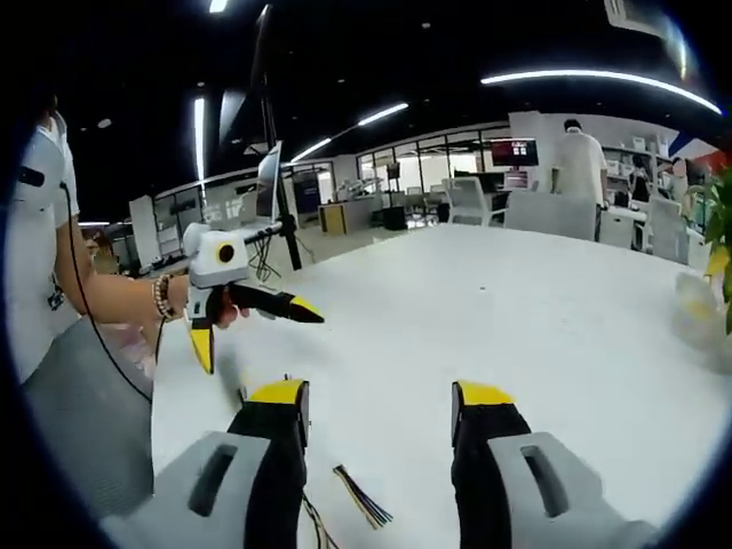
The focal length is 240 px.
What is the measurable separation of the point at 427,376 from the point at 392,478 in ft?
0.42

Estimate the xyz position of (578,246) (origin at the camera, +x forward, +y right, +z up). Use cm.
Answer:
(59.1, 67.7, 10.8)

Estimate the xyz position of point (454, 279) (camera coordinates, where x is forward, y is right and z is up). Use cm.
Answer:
(49.8, 17.0, -0.2)

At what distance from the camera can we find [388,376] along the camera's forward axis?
10.43 inches

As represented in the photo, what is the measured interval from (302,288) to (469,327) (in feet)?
1.29

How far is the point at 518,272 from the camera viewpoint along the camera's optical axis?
479 millimetres

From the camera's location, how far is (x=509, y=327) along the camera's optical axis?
1.013ft

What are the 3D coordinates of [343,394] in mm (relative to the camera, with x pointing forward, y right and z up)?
(247, -35, -129)

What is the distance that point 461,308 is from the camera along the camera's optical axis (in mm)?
383

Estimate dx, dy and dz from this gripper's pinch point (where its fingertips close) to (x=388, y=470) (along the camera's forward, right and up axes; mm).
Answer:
(26, 0, -104)

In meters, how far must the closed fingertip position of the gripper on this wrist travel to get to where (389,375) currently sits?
0.15

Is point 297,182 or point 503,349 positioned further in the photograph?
point 297,182

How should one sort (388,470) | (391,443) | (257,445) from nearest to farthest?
(257,445), (388,470), (391,443)

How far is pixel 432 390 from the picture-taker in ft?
0.77

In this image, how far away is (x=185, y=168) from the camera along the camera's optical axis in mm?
3764

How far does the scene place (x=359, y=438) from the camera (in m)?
0.19

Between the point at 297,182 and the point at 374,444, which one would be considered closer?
the point at 374,444

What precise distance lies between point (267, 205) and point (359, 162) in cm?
548.5

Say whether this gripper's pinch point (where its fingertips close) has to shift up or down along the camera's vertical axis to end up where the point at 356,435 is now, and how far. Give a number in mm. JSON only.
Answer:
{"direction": "down", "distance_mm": 92}

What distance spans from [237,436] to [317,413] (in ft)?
0.60

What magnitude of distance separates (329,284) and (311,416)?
379 millimetres

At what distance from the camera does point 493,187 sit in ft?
11.46

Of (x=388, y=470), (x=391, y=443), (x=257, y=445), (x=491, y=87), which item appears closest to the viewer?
(x=257, y=445)

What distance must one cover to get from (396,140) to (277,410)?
245.54 inches

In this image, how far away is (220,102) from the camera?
2323 millimetres

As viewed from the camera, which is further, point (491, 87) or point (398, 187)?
point (398, 187)

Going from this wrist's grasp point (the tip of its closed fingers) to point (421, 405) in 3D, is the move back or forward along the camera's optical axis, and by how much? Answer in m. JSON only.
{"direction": "forward", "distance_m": 0.090}
